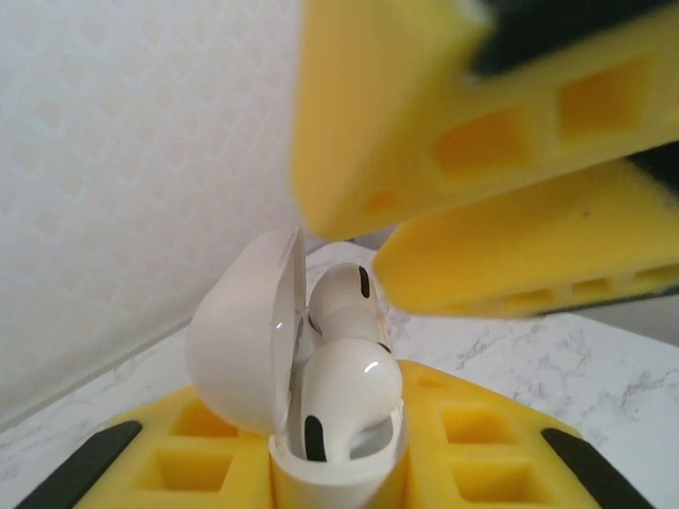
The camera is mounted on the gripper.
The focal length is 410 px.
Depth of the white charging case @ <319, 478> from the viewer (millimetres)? 54 millimetres.
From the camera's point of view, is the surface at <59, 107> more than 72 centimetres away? No
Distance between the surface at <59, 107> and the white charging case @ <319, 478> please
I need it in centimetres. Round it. Just about 49 centimetres.
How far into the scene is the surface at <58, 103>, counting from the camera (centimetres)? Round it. Somewhere near 41 centimetres.
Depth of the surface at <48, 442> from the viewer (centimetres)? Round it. 42 centimetres, roughly.
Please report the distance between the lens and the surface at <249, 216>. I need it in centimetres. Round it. 67 centimetres.
